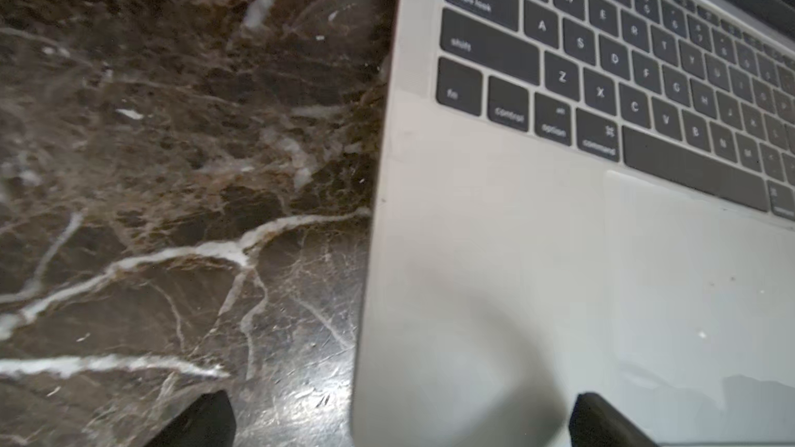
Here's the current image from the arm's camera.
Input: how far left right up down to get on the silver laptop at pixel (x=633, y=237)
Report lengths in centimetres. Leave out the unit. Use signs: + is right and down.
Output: [+8.6, -2.3]
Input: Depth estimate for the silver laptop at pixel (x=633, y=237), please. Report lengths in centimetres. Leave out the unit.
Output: 12.8
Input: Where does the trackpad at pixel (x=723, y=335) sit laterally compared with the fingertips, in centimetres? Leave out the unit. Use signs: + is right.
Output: +12.7
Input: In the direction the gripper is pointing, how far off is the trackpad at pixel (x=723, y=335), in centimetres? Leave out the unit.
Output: 3.9
